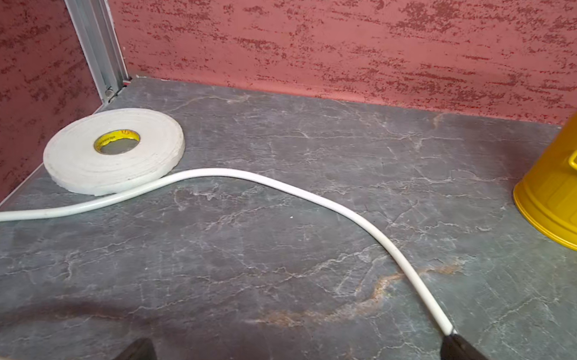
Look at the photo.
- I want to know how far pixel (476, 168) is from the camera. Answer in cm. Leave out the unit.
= 32.5
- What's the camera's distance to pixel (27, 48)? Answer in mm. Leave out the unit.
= 324
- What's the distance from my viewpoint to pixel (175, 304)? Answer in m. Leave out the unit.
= 0.197
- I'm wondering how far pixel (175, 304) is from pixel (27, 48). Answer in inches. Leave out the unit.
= 12.6
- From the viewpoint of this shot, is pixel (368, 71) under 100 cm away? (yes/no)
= yes
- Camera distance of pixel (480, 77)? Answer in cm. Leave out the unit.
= 40.8
